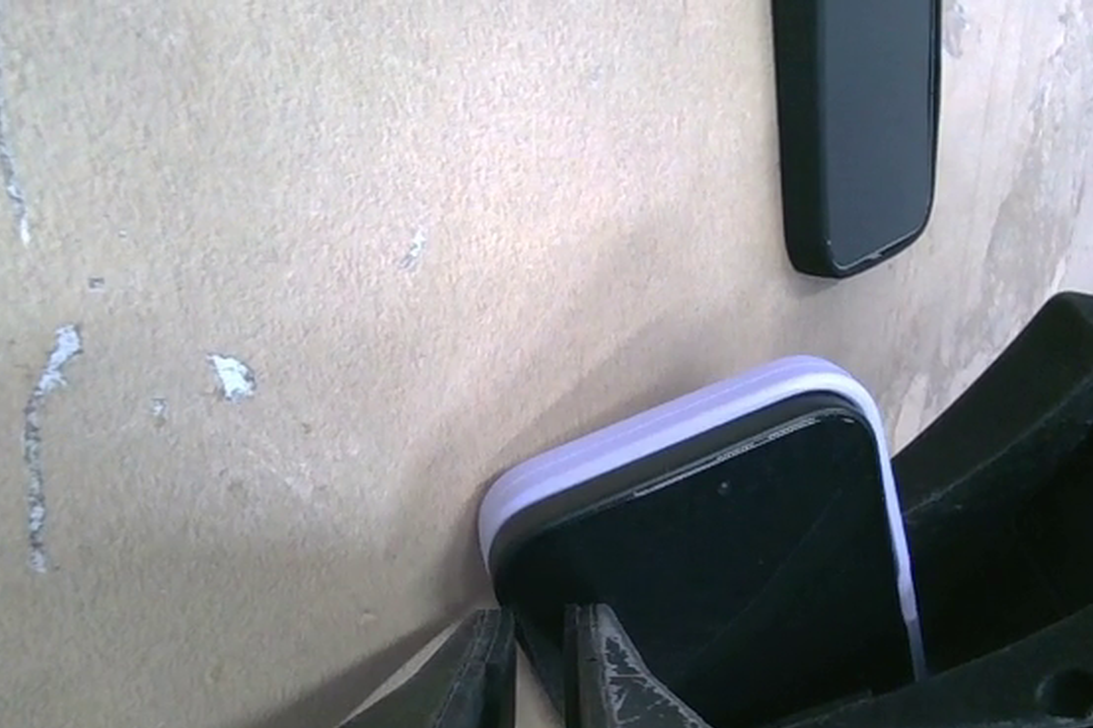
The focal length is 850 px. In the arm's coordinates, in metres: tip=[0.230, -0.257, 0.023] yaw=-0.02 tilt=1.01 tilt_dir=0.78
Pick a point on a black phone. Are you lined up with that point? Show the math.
Black phone: at (727, 573)
Going straight down, the gripper lands at: (542, 624)
Gap right in the image ~ 0.028 m
Gap up in the image ~ 0.008 m
Image right, in the arm's axes = (cos(yaw), sin(yaw)) = (cos(-0.02), sin(-0.02)) = (1.000, -0.020)
Image up, in the arm's axes = (-sin(yaw), cos(yaw)) = (0.020, 1.000)
Move = gap right * image right + gap up * image up = 0.028 * (1.000, -0.020) + 0.008 * (0.020, 1.000) = (0.028, 0.007) m
Goal = tip + move = (0.230, -0.257) + (0.028, 0.007) = (0.258, -0.250) m
Distance to move = sqrt(0.028**2 + 0.007**2) = 0.029 m
Lined up (within 0.02 m)? 0.029 >= 0.02, so no
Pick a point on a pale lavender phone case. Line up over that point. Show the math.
Pale lavender phone case: at (667, 425)
Going straight down, the gripper lands at: (542, 624)
Gap right in the image ~ 0.019 m
Gap up in the image ~ 0.034 m
Image right, in the arm's axes = (cos(yaw), sin(yaw)) = (cos(-0.02), sin(-0.02)) = (1.000, -0.020)
Image up, in the arm's axes = (-sin(yaw), cos(yaw)) = (0.020, 1.000)
Move = gap right * image right + gap up * image up = 0.019 * (1.000, -0.020) + 0.034 * (0.020, 1.000) = (0.020, 0.034) m
Goal = tip + move = (0.230, -0.257) + (0.020, 0.034) = (0.250, -0.223) m
Distance to move = sqrt(0.020**2 + 0.034**2) = 0.039 m
Already lined up (within 0.02 m)? 0.039 >= 0.02, so no
